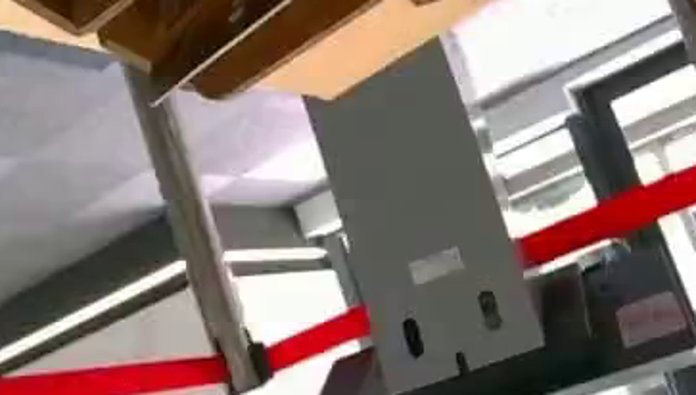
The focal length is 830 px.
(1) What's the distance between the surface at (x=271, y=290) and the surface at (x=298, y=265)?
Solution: about 0.9 feet
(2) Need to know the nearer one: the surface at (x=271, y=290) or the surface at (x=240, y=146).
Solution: the surface at (x=240, y=146)
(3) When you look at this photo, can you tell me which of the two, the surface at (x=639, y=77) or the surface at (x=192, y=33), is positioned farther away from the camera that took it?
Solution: the surface at (x=639, y=77)
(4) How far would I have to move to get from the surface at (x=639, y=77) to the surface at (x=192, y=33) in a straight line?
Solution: about 11.4 feet
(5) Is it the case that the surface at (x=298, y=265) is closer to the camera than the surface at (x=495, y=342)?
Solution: no
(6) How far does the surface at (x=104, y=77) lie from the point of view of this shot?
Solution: about 7.1 feet
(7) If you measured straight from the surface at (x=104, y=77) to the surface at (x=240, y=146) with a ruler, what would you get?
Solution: about 2.8 feet
